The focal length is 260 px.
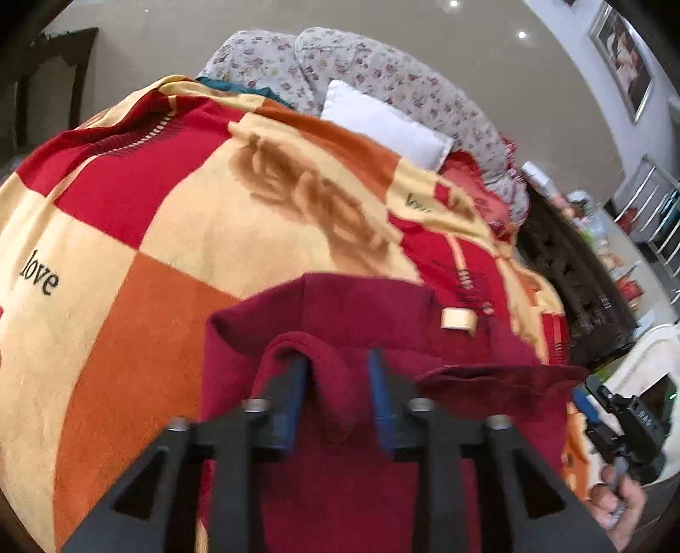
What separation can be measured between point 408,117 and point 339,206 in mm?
614

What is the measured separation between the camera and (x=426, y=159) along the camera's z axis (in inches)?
26.32

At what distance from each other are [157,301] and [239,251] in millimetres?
67

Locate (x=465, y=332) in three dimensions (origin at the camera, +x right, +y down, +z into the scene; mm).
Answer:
(122, 44, 228)

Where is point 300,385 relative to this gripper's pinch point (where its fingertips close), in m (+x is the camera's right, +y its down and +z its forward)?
(-0.014, 0.001, -0.040)

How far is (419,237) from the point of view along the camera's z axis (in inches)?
15.09

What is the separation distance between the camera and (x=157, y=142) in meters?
0.204

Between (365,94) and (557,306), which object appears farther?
(365,94)

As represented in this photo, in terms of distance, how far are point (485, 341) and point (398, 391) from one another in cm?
20.3

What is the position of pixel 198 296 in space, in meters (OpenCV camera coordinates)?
(-0.092, 0.007, 0.155)

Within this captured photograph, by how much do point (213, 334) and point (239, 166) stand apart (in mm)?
177

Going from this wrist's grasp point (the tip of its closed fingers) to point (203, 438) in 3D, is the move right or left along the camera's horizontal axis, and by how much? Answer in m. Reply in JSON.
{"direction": "left", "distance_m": 0.041}

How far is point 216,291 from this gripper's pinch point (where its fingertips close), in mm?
93

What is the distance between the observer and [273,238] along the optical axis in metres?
0.187

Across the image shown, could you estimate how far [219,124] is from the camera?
0.794ft

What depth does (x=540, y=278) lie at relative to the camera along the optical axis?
647mm

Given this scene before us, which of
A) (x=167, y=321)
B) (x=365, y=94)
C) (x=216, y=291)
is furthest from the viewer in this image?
(x=365, y=94)

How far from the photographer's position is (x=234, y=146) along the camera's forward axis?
0.235 meters

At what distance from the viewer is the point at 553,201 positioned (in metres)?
0.937

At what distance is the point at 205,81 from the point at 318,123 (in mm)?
403

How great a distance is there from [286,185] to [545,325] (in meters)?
0.657

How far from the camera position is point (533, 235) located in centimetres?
100.8

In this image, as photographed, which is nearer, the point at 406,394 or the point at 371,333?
the point at 406,394

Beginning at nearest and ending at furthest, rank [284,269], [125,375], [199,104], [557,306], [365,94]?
[125,375], [284,269], [199,104], [557,306], [365,94]

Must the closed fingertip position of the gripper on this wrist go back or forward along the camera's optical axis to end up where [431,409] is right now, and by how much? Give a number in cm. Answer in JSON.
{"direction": "back", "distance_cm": 5.8}

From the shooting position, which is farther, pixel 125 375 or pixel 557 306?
pixel 557 306

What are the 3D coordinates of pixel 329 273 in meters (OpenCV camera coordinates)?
(-0.006, -0.009, 0.176)
